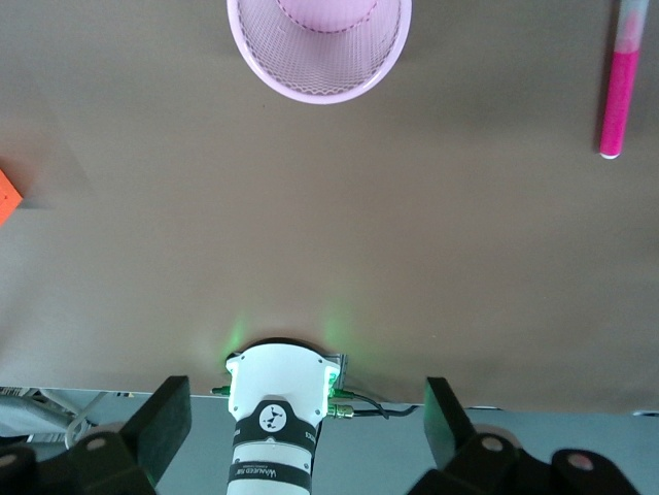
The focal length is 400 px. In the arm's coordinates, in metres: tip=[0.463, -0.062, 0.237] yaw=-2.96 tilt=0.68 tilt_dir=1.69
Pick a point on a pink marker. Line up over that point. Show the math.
Pink marker: at (612, 119)
Going straight down, the gripper lands at: (333, 123)
Gap right in the picture ≈ 0.228 m
Gap up in the picture ≈ 0.010 m
Picture right, in the arm's axes = (cos(yaw), sin(yaw)) = (cos(-2.96), sin(-2.96)) = (-0.984, -0.181)
Picture up, in the arm's axes = (-sin(yaw), cos(yaw)) = (0.181, -0.984)
Move = gap right · picture right + gap up · picture up = 0.228 · (-0.984, -0.181) + 0.010 · (0.181, -0.984) = (-0.223, -0.051) m
Goal = tip + move = (0.463, -0.062) + (-0.223, -0.051) = (0.240, -0.113) m
Distance to move = √((-0.223)² + (-0.051)²) = 0.229 m
Lined up before moving (within 0.02 m)? 0.229 ≥ 0.02, so no
